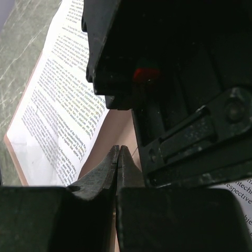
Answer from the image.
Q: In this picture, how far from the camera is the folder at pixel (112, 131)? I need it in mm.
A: 181
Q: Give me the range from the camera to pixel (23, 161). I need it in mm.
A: 280
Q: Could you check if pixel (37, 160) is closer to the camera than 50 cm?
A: Yes
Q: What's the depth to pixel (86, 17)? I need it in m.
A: 0.069
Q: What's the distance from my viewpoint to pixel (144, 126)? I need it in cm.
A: 7.1
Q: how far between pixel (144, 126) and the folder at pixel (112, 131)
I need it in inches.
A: 4.4
